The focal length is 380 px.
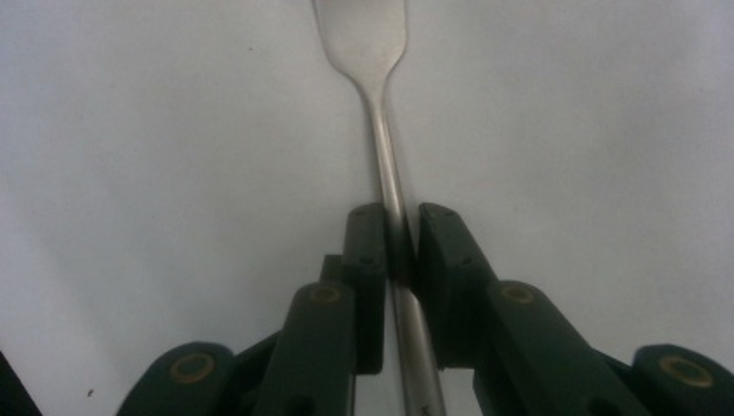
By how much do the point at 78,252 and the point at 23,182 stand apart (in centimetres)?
2.4

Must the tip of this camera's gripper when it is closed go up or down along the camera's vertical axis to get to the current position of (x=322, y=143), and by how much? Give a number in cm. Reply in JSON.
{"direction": "up", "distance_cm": 2.5}

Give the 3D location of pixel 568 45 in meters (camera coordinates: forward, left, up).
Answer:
(0.106, -0.057, 0.046)

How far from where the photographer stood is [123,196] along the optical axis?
107 millimetres

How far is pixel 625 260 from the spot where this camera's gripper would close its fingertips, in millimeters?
70

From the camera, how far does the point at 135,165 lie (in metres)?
0.106

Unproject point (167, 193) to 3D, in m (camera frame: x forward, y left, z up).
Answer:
(0.107, 0.057, 0.004)

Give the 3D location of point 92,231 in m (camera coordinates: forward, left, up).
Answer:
(0.108, 0.079, -0.007)

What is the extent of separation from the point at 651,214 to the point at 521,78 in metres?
0.057

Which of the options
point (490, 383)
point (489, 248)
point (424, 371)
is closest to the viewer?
point (490, 383)

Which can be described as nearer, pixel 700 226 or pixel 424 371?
pixel 424 371

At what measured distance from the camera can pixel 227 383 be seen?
0.173 feet

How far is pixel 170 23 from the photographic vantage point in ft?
0.334

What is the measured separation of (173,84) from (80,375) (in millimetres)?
91

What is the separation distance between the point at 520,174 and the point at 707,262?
6.5 centimetres

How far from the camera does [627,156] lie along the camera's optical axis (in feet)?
0.360

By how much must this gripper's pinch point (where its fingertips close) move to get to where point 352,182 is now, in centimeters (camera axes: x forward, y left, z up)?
(-0.5, 1.3, 1.4)

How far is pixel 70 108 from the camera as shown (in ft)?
0.340

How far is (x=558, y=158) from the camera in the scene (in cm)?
10.9

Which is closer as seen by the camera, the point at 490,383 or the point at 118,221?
the point at 490,383

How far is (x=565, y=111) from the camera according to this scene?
0.353ft

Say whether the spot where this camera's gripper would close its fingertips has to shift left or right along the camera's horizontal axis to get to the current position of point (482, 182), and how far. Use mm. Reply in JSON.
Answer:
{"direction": "right", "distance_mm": 25}

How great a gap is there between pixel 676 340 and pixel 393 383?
0.091 metres

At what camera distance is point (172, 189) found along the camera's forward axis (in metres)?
0.107

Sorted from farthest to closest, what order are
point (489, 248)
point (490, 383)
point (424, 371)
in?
point (489, 248)
point (424, 371)
point (490, 383)

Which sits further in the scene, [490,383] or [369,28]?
[369,28]
